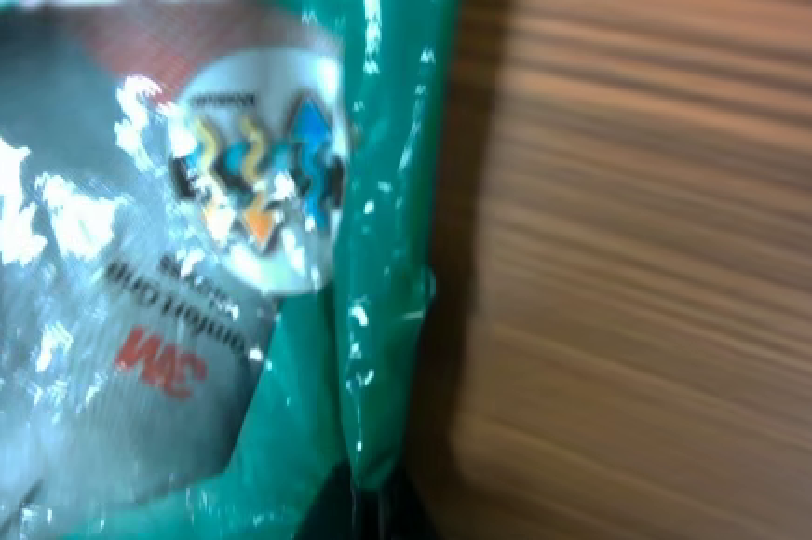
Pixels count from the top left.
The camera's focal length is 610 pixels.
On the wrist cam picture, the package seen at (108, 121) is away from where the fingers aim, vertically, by five centimetres up.
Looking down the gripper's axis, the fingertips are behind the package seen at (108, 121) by three centimetres.
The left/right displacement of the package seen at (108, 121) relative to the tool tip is four centimetres to the left.
